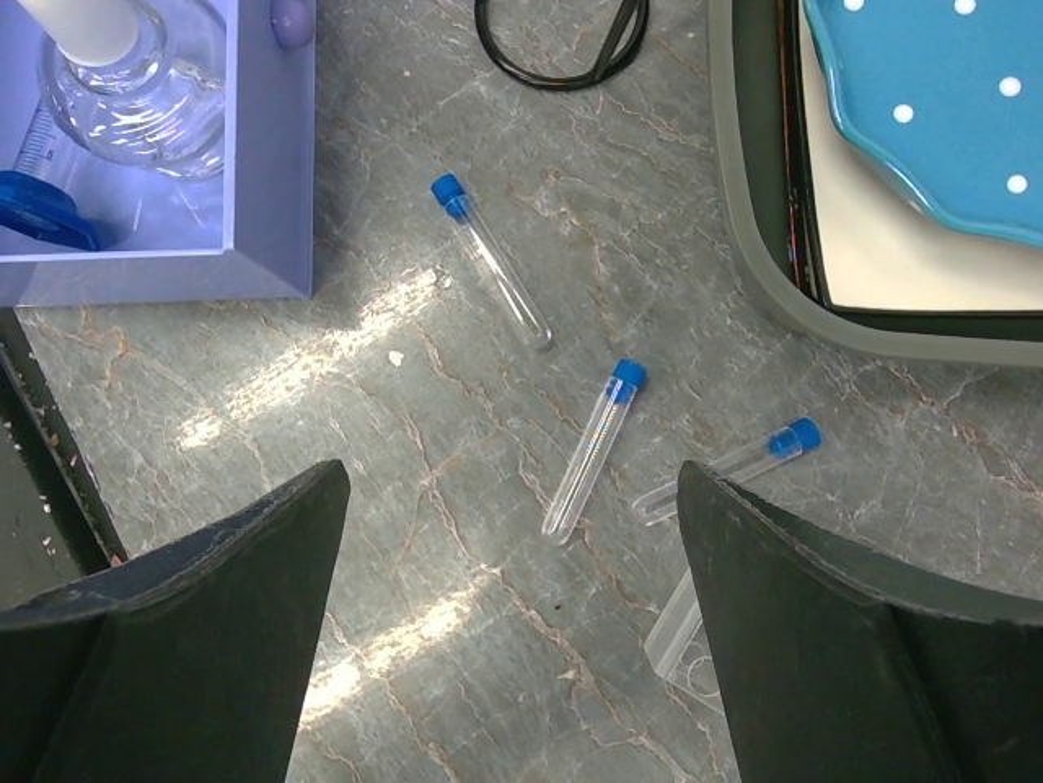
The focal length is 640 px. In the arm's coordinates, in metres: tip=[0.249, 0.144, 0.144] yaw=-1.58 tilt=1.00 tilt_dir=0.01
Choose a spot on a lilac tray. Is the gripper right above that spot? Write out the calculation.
Lilac tray: at (230, 237)
Spot straight below the gripper: (523, 481)
Offset right in the image ≈ -0.098 m
Offset up in the image ≈ 0.083 m
Image right, in the arm's axes = (cos(yaw), sin(yaw)) = (cos(-1.58), sin(-1.58)) = (-0.009, -1.000)
Image up, in the arm's axes = (-sin(yaw), cos(yaw)) = (1.000, -0.009)
Move = offset right · image right + offset up · image up = -0.098 · (-0.009, -1.000) + 0.083 · (1.000, -0.009) = (0.084, 0.097) m
Target = tip + move = (0.249, 0.144) + (0.084, 0.097) = (0.333, 0.241) m
Distance to move = √(0.084² + 0.097²) = 0.128 m
Lined up (within 0.02 m)? 0.128 ≥ 0.02, so no
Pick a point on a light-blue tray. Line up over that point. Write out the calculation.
Light-blue tray: at (936, 80)
Spot straight below the gripper: (523, 481)
Offset right in the image ≈ 0.160 m
Offset up in the image ≈ 0.148 m
Image right, in the arm's axes = (cos(yaw), sin(yaw)) = (cos(-1.58), sin(-1.58)) = (-0.009, -1.000)
Image up, in the arm's axes = (-sin(yaw), cos(yaw)) = (1.000, -0.009)
Move = offset right · image right + offset up · image up = 0.160 · (-0.009, -1.000) + 0.148 · (1.000, -0.009) = (0.147, -0.161) m
Target = tip + move = (0.249, 0.144) + (0.147, -0.161) = (0.396, -0.017) m
Distance to move = √(0.147² + (-0.161)²) = 0.218 m
Lined up to begin with (within 0.02 m)? 0.218 ≥ 0.02, so no
